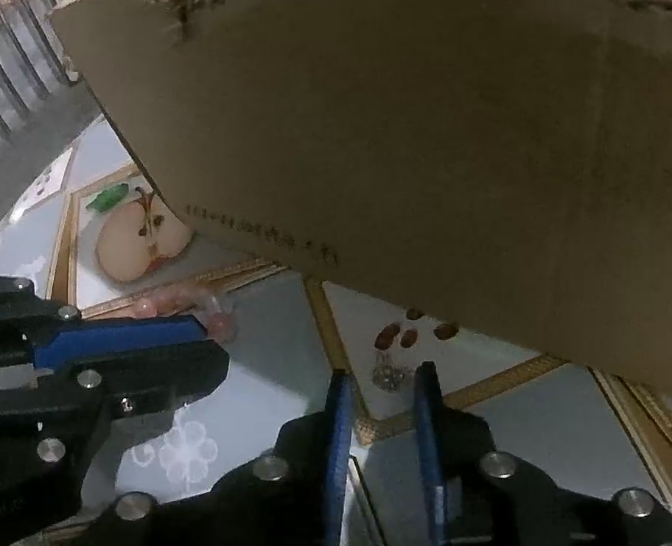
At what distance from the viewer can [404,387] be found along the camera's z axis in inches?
5.16

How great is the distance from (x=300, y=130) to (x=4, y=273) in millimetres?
249

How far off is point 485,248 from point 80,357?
11.3cm

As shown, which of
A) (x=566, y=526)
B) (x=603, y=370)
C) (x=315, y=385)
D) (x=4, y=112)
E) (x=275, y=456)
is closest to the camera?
(x=566, y=526)

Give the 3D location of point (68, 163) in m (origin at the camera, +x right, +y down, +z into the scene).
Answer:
(-0.200, -0.080, 0.286)

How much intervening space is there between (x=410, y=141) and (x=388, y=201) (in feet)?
0.072

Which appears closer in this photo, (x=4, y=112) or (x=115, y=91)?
(x=115, y=91)

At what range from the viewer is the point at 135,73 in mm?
110

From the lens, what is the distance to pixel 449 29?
0.188ft

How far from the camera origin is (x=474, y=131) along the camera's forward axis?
0.071 metres

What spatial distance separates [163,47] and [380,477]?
126mm

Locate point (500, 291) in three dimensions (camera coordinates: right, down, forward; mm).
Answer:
(41, 5, 108)

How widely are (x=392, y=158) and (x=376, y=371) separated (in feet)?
0.236

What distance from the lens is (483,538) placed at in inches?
2.55

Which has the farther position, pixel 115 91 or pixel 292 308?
pixel 292 308

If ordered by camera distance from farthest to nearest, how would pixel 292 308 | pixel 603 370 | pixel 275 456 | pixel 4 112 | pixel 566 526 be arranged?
pixel 4 112
pixel 292 308
pixel 603 370
pixel 275 456
pixel 566 526

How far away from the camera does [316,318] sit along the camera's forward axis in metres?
0.154

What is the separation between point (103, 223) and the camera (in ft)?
0.744

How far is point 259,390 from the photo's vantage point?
14.3 centimetres

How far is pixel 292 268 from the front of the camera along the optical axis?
0.168 meters

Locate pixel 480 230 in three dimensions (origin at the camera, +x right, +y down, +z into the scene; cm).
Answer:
(3.1, -0.9, 9.3)

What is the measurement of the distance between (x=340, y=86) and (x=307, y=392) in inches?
3.70
